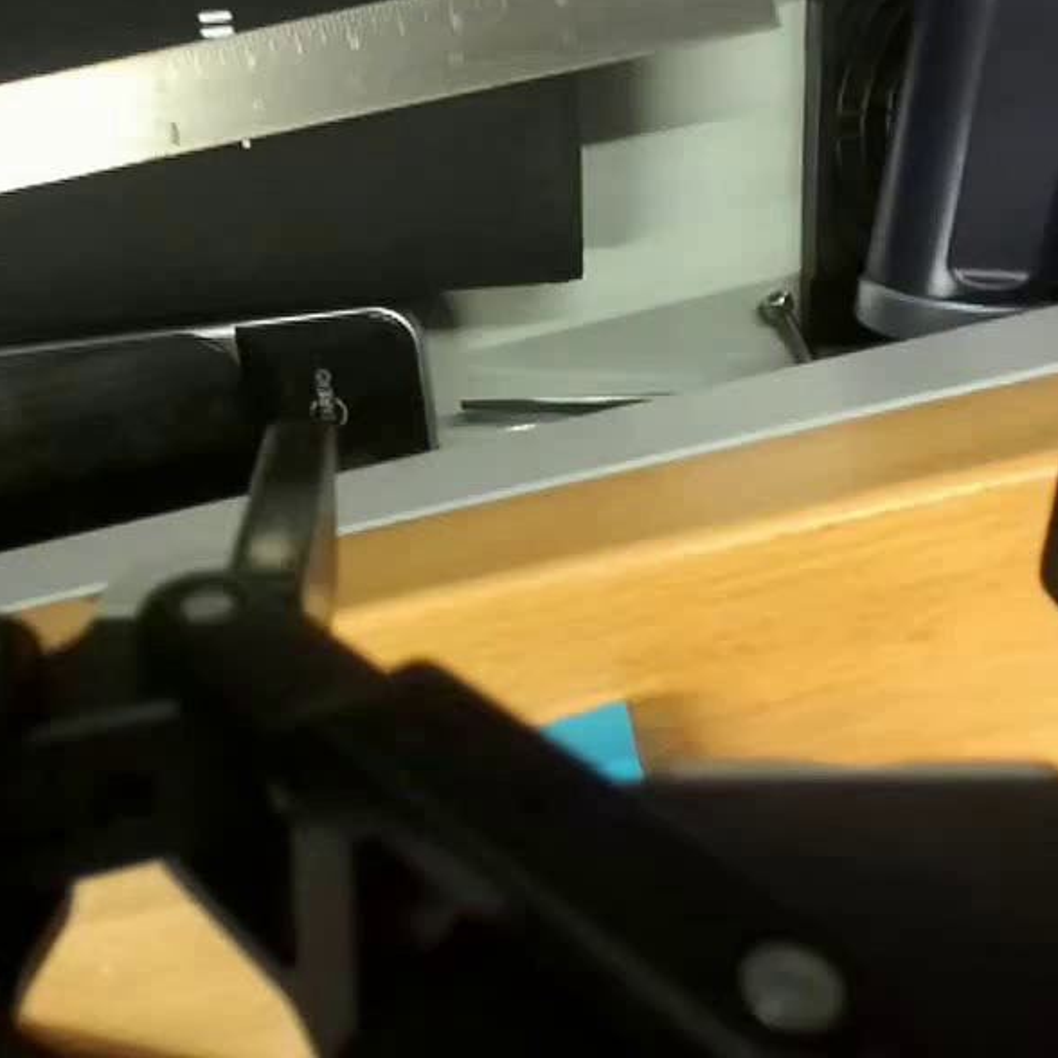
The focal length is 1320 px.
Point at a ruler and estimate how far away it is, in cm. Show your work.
Location: (529, 26)
Edges: (174, 48), (196, 150)
Apparent span = √((196 - 174)² + (150 - 48)²) = 104 px
Physical span ≈ 2.8 cm
Depth = focal length × physical span / apparent span = 1320 × 2.8 / 104 = 35.5 cm
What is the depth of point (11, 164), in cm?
36.9
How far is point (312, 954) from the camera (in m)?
0.10
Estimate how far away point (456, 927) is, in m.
0.08
